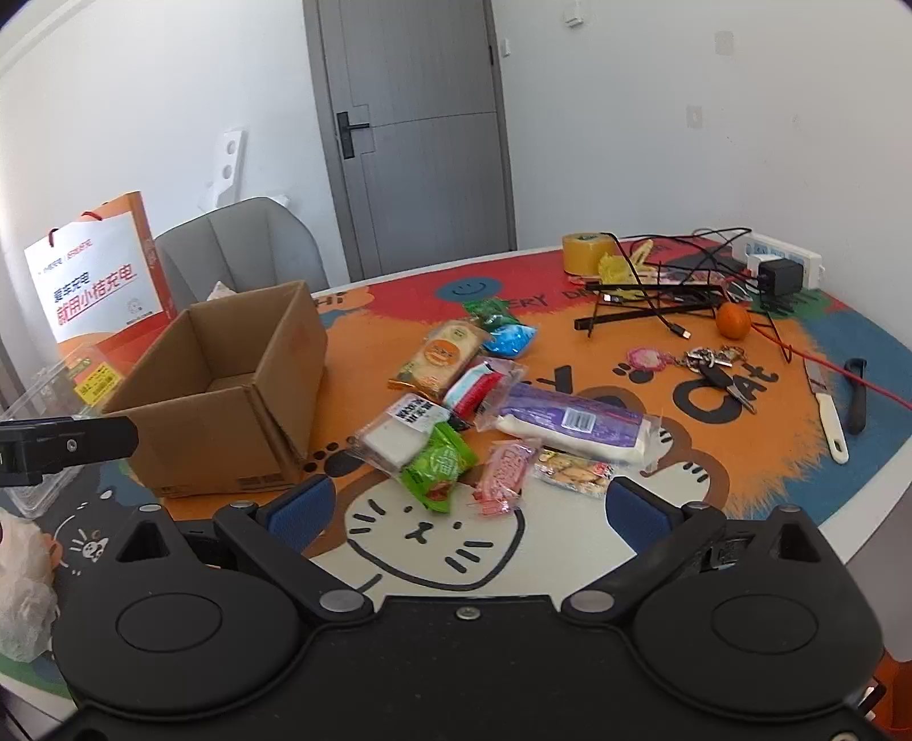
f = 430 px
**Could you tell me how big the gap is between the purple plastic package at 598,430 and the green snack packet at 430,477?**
about 2.2 centimetres

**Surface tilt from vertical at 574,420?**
about 67 deg

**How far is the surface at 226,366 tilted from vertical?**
about 3 deg

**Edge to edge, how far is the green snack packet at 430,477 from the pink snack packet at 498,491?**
about 1.1 centimetres

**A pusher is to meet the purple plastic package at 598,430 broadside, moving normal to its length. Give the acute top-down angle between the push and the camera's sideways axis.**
about 66 deg

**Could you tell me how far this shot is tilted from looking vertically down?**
about 57 deg

